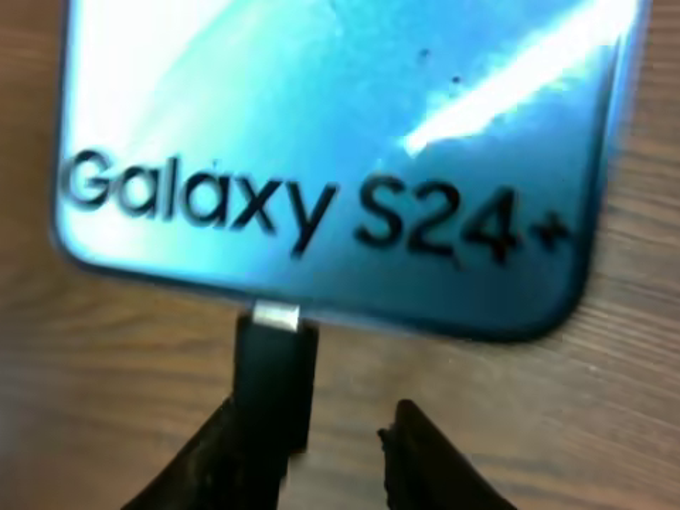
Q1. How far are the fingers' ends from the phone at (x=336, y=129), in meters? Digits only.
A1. 0.064

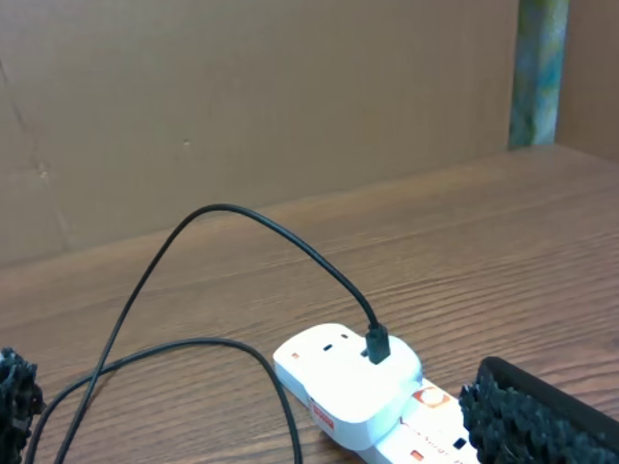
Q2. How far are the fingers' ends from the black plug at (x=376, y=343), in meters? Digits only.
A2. 0.186

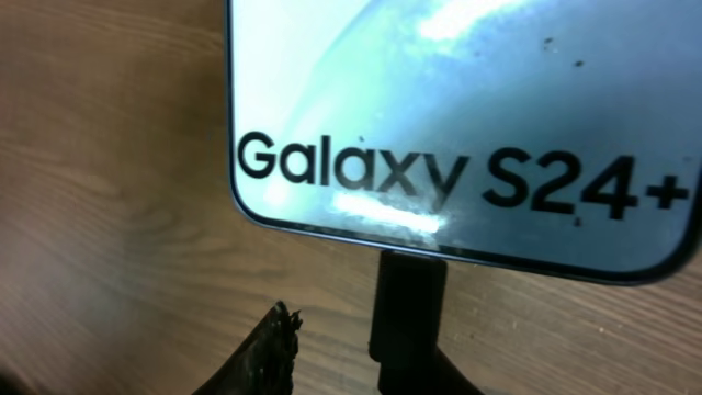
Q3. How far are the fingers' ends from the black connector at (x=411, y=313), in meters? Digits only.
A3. 0.027

